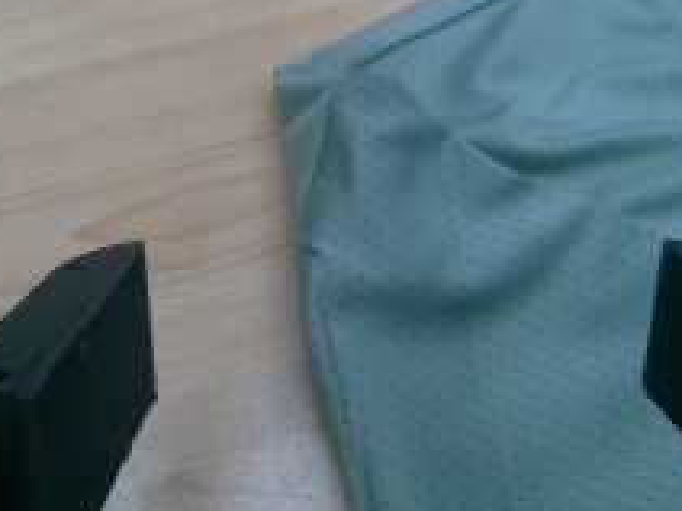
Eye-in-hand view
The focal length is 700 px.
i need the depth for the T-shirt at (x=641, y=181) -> 15.6 centimeters.
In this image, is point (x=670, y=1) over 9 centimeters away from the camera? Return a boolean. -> True
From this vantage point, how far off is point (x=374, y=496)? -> 11.7 centimeters.
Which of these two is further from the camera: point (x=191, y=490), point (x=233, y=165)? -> Point (x=233, y=165).
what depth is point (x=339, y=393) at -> 12.5 centimeters.
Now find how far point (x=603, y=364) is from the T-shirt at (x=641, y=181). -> 4.7 centimeters.
